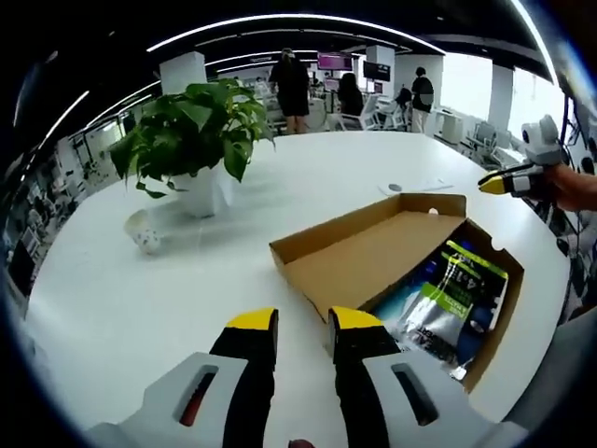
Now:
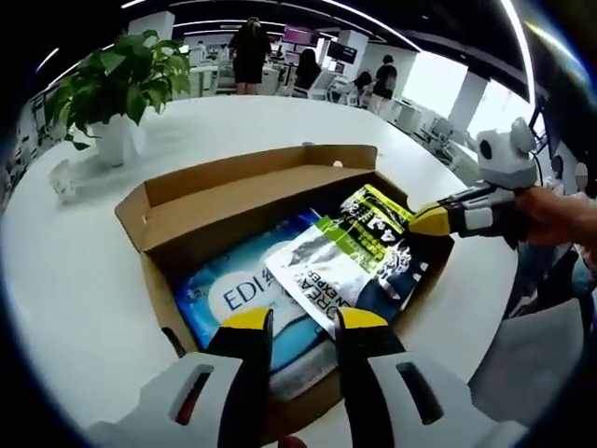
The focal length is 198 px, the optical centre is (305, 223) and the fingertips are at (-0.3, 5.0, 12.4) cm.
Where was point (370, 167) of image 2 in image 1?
[462, 214]
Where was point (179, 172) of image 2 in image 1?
[305, 233]
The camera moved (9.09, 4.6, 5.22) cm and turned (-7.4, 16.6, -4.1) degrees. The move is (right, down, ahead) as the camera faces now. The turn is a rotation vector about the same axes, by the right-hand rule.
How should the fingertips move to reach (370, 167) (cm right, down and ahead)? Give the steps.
In image 1: (462, 214)
Lens distortion: too large to triangulate
Estimated depth ≈ 27.2 cm
Right of the camera ≈ 9.6 cm
Down from the camera ≈ -8.2 cm
Offset = (right, down, depth) − fingertips = (9.6, -8.2, 27.2) − (-0.3, 5.0, 12.4) = (9.9, -13.2, 14.8) cm
Would closing now pinch that exact spot? no
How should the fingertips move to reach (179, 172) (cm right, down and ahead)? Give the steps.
In image 1: (305, 233)
Lens distortion: too large to triangulate
Estimated depth ≈ 23.1 cm
Right of the camera ≈ -17.8 cm
Down from the camera ≈ -7.2 cm
Offset = (right, down, depth) − fingertips = (-17.8, -7.2, 23.1) − (-0.3, 5.0, 12.4) = (-17.5, -12.2, 10.7) cm
Would closing now pinch that exact spot? no
